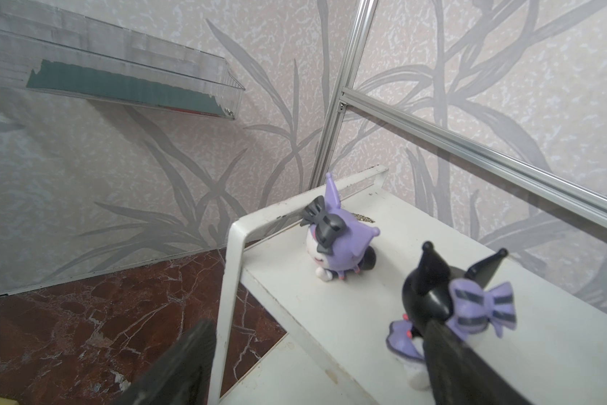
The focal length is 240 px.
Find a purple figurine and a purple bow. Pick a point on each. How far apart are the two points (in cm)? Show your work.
Purple figurine: at (338, 238), depth ≈ 12.6 cm
Purple bow: at (476, 304), depth ≈ 8.8 cm
Difference across the image ≈ 4.9 cm
Depth difference = 12.6 - 8.8 = 3.8 cm
Distance = √(difference across the image² + depth difference²) = √(4.9² + 3.8²) = 6.2 cm
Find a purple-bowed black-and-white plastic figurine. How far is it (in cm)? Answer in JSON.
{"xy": [428, 292], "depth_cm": 10.0}
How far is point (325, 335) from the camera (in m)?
0.116
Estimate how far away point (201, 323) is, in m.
0.087
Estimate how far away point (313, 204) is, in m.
0.138
